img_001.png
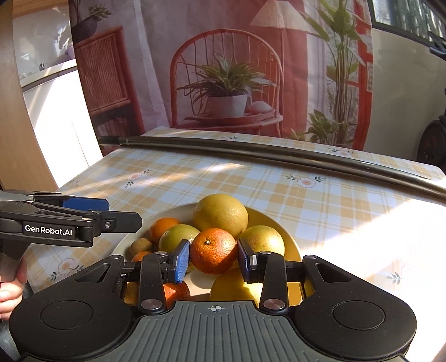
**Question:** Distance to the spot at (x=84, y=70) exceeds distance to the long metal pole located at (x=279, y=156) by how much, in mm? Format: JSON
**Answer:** {"answer_mm": 178}

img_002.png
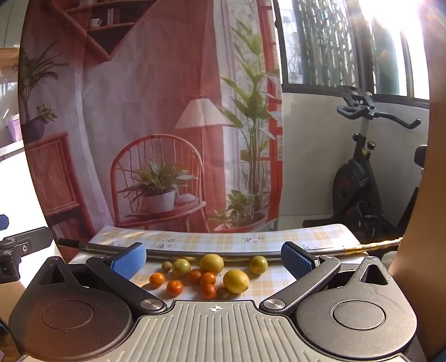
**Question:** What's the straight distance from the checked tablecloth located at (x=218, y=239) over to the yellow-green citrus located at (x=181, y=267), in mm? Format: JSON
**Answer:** {"answer_mm": 190}

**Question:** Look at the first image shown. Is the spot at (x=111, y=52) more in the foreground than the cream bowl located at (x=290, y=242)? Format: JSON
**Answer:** {"answer": false}

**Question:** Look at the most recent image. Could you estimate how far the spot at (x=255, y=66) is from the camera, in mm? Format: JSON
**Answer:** {"answer_mm": 870}

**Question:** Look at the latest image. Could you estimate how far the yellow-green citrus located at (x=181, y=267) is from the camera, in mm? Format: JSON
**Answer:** {"answer_mm": 496}

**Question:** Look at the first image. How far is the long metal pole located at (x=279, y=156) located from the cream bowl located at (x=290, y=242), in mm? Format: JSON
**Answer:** {"answer_mm": 213}

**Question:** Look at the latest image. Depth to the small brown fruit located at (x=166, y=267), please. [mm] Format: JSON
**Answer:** {"answer_mm": 521}

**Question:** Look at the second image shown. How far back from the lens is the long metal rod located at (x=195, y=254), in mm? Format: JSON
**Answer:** {"answer_mm": 550}

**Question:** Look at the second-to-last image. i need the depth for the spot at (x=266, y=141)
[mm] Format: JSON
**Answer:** {"answer_mm": 471}

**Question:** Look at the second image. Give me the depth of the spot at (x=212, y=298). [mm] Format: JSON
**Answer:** {"answer_mm": 432}

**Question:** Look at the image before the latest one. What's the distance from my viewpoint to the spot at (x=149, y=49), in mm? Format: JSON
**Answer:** {"answer_mm": 552}

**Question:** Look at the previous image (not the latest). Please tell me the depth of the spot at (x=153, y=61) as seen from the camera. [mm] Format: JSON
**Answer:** {"answer_mm": 581}

